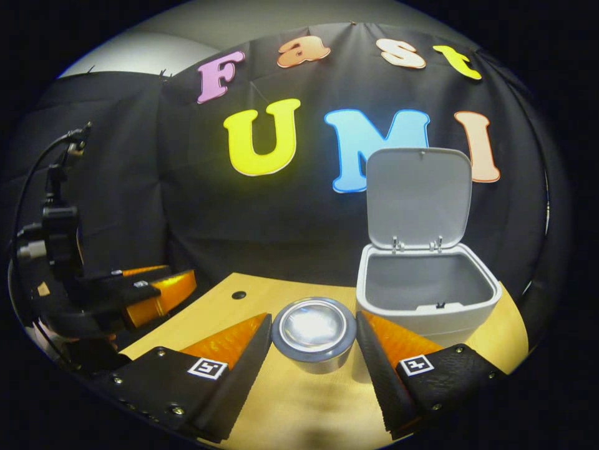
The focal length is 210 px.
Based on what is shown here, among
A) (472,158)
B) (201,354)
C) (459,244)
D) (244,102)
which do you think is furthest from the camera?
(244,102)

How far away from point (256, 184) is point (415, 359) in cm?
67.0

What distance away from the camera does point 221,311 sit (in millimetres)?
541

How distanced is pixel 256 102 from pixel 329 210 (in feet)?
1.71

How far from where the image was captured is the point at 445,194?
0.895 feet

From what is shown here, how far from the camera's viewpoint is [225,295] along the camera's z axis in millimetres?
626

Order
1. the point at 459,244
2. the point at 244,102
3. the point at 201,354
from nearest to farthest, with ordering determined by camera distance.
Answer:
the point at 201,354 → the point at 459,244 → the point at 244,102

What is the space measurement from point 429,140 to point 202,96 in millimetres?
885

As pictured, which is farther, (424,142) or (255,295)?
(255,295)

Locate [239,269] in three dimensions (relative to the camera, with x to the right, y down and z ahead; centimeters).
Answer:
(-25.2, 20.7, 78.1)

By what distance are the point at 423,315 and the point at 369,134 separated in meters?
0.56

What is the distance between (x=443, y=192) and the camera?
0.27 m

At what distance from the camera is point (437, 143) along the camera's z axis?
1.540ft

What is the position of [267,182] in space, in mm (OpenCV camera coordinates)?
(-109, -162, 647)

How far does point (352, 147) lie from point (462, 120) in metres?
0.43

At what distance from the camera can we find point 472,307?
134 mm

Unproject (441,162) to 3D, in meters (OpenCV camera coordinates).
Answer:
(0.230, -0.121, 0.252)

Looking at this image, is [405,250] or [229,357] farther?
[405,250]

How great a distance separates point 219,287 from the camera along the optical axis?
68.5 cm

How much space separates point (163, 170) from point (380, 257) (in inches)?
38.51

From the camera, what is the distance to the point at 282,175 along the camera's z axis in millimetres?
629

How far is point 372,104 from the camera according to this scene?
19.30 inches
